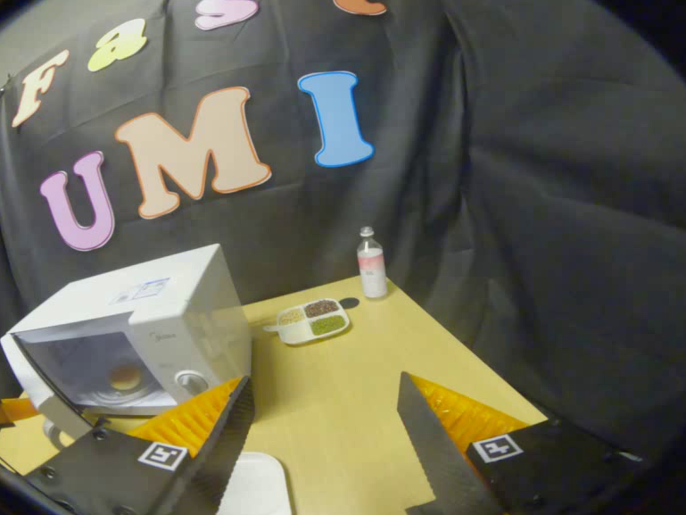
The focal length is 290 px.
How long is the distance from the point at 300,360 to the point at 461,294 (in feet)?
2.057

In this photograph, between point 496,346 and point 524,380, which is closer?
point 524,380

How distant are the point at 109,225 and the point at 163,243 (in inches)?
7.11

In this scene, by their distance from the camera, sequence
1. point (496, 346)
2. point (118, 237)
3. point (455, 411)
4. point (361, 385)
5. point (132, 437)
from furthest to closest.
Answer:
point (496, 346) > point (118, 237) > point (361, 385) > point (455, 411) > point (132, 437)

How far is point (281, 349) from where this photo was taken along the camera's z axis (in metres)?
0.548

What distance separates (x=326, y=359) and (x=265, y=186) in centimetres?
48.1

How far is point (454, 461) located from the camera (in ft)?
0.212

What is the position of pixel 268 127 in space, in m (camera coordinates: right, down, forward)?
(-0.176, -0.367, 0.618)

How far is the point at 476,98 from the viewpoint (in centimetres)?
66.1

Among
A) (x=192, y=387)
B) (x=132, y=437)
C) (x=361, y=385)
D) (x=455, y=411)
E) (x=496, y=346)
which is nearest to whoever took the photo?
(x=132, y=437)

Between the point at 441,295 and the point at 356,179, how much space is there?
0.520 metres

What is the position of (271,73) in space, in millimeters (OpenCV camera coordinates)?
(-169, -535, 567)

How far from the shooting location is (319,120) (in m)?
0.648

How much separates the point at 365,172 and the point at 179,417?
2.429 ft

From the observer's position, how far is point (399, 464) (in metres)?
0.264

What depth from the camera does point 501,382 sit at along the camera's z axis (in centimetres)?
35.1

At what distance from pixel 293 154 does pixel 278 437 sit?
2.232ft

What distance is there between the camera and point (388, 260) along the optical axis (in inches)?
32.77

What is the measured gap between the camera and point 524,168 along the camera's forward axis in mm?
601

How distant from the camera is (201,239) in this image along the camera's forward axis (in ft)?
2.198

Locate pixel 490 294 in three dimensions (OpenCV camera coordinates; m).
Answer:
(0.487, 0.133, 0.841)

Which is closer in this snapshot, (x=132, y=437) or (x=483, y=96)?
(x=132, y=437)
